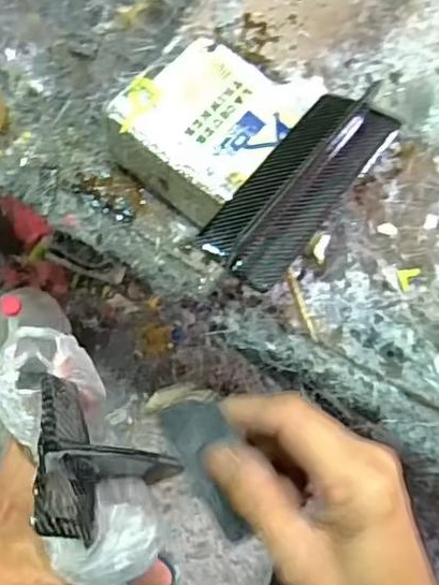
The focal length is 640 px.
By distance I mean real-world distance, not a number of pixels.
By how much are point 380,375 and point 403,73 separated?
39.0cm

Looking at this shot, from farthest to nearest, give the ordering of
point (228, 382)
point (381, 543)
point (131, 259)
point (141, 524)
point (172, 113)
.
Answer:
point (228, 382)
point (131, 259)
point (172, 113)
point (141, 524)
point (381, 543)

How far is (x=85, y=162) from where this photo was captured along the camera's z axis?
2.608 feet

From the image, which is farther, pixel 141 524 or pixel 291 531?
pixel 141 524

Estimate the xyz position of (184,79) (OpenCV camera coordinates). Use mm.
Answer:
(-42, -236, 711)

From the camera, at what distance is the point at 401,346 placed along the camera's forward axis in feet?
2.406

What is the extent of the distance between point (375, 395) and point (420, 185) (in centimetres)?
26.5

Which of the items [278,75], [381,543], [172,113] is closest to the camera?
[381,543]

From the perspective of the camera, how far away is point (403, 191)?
0.806 m

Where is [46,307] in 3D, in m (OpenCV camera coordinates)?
(-0.376, 0.032, 1.344)

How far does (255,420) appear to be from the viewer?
0.276m

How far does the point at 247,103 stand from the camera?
71.5 cm

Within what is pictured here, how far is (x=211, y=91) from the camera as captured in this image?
2.342 ft

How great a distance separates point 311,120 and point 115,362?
2.851 feet

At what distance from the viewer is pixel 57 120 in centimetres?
83.0

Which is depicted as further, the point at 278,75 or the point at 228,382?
the point at 228,382

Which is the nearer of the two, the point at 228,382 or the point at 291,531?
the point at 291,531

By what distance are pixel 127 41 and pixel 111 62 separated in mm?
41

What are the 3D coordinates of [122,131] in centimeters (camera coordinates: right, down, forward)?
(-10.8, -17.8, 69.7)

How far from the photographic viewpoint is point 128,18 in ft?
2.899

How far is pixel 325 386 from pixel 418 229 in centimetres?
21.8

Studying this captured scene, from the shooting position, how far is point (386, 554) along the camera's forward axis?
0.265m
